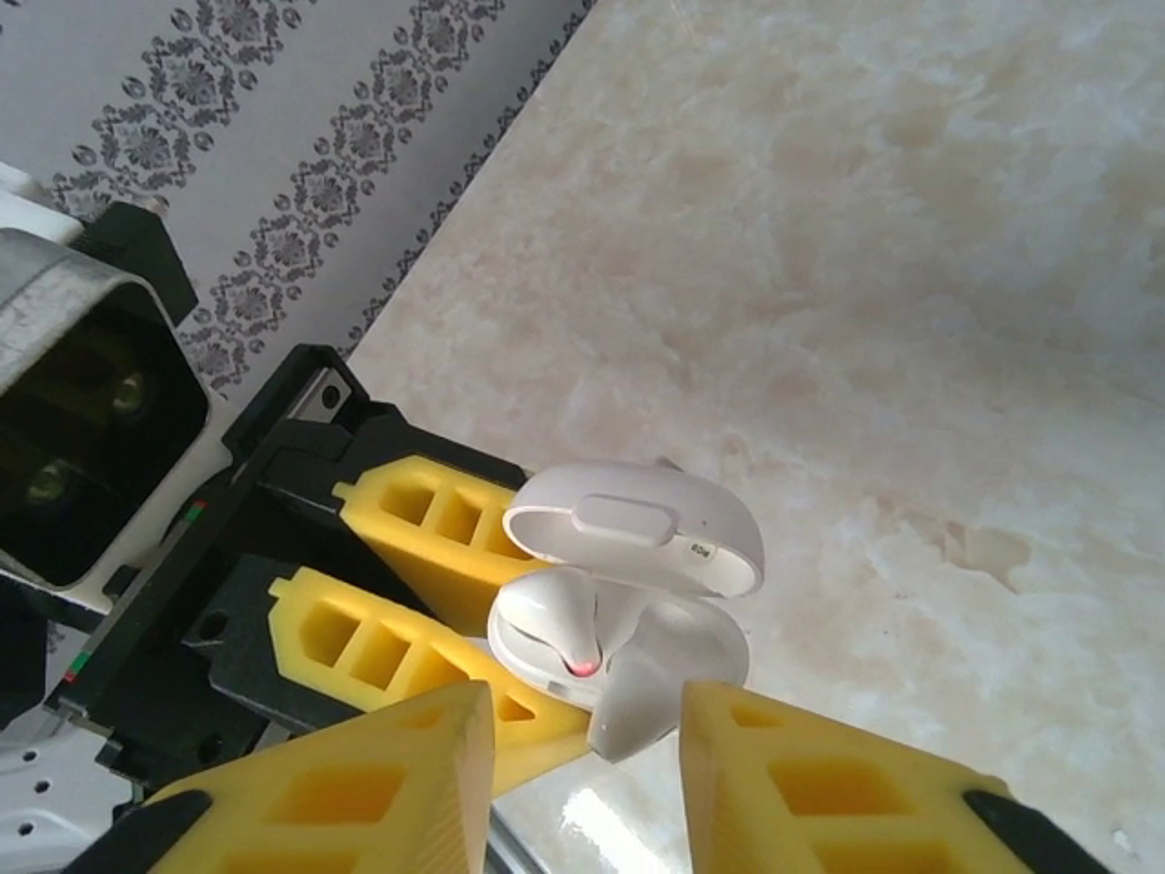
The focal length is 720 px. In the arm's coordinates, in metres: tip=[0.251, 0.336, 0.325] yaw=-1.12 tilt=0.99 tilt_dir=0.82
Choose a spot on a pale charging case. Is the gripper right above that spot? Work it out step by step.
Pale charging case: pixel (661, 538)
Going straight down, the gripper lands at: (647, 724)
Error right in the picture ≈ 0.007 m
Error up in the picture ≈ 0.026 m
Picture right, in the arm's axes = (cos(yaw), sin(yaw)) = (cos(-1.12), sin(-1.12)) = (0.436, -0.900)
Picture up, in the arm's axes = (-sin(yaw), cos(yaw)) = (0.900, 0.436)
Move = error right * picture right + error up * picture up = 0.007 * (0.436, -0.900) + 0.026 * (0.900, 0.436) = (0.026, 0.005) m
New position = tip + move = (0.251, 0.336) + (0.026, 0.005) = (0.277, 0.341) m
Distance to move = sqrt(0.026^2 + 0.005^2) = 0.026 m
Lined up (within 0.02 m)? 0.026 >= 0.02, so no
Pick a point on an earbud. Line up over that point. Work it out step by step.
Earbud: pixel (548, 605)
Going straight down, the gripper lands at: (647, 724)
Error right in the picture ≈ -0.014 m
Error up in the picture ≈ 0.018 m
Picture right, in the arm's axes = (cos(yaw), sin(yaw)) = (cos(-1.12), sin(-1.12)) = (0.436, -0.900)
Picture up, in the arm's axes = (-sin(yaw), cos(yaw)) = (0.900, 0.436)
Move = error right * picture right + error up * picture up = -0.014 * (0.436, -0.900) + 0.018 * (0.900, 0.436) = (0.010, 0.020) m
New position = tip + move = (0.251, 0.336) + (0.010, 0.020) = (0.261, 0.356) m
Distance to move = sqrt(0.010^2 + 0.020^2) = 0.022 m
Lined up to begin with (within 0.02 m)? 0.022 >= 0.02, so no
